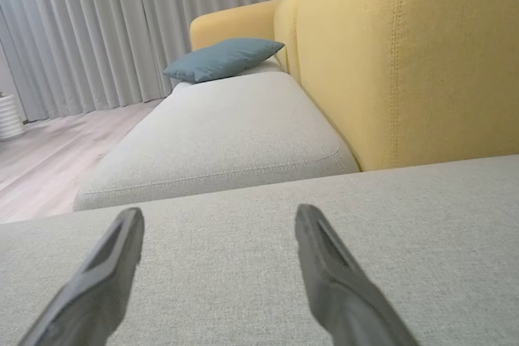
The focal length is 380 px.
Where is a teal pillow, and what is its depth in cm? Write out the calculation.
Position in the image: (218, 61)
Edge pixels: (173, 77), (276, 41)
Span in the image = √((276 − 173)² + (77 − 41)²) = 109 px
True span ≈ 51.6 cm
Distance = focal length × true span / span in the image = 380 × 51.6 / 109 = 179.9 cm
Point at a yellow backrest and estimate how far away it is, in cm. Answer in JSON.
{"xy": [449, 23], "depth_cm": 49.8}
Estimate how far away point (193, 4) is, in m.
3.529
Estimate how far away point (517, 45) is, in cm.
49.6
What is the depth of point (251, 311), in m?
0.272
